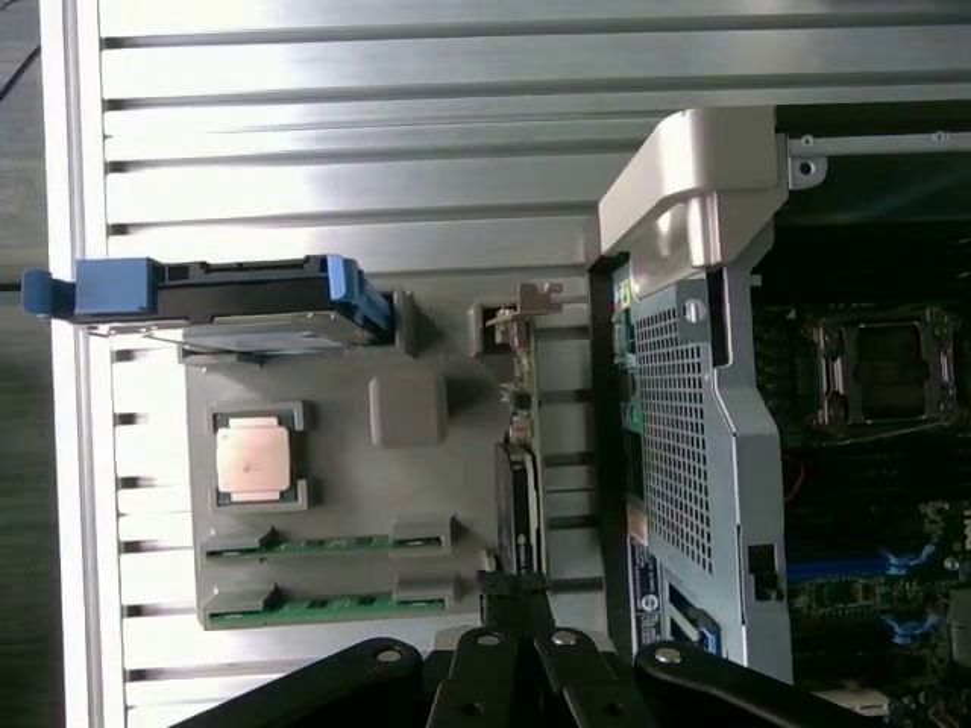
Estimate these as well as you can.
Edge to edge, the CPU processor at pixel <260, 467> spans 5 cm.
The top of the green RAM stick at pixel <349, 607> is 3 cm above the tabletop.
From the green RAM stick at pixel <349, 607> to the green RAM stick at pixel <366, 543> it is 4 cm.
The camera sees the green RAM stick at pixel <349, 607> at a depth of 35 cm.
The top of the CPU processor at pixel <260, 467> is 2 cm above the tabletop.
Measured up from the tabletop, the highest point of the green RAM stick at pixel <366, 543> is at 3 cm.
